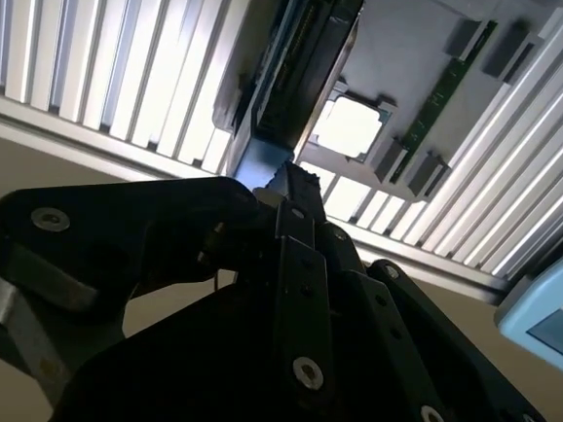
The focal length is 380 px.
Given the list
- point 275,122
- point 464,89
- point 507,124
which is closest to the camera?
point 275,122

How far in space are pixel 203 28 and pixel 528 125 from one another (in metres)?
0.29

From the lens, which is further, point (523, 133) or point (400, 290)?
point (523, 133)

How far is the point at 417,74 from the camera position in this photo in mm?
298

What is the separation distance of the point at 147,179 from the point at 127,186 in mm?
277

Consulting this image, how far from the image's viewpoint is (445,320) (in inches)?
3.93

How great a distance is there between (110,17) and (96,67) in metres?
0.04

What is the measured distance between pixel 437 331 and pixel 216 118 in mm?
258

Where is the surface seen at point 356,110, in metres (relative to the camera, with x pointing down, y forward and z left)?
(-0.078, 0.297, -0.058)

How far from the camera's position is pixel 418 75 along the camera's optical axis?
29.9cm

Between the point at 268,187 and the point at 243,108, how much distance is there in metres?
0.14

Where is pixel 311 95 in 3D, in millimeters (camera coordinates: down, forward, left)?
(-47, 157, -12)

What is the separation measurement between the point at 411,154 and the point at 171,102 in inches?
7.76

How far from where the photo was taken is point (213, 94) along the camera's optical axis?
0.31 meters

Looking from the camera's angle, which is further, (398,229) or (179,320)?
(398,229)

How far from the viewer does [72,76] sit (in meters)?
0.29

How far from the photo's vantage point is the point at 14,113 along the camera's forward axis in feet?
1.01

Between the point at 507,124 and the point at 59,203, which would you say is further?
the point at 507,124

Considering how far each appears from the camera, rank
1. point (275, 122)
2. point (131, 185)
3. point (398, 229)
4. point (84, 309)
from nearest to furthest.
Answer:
point (84, 309) < point (131, 185) < point (275, 122) < point (398, 229)

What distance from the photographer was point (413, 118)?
316 millimetres

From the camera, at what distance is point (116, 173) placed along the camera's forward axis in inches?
13.31

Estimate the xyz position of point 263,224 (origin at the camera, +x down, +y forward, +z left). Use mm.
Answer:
(4, 108, 5)

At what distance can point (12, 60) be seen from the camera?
0.938 ft
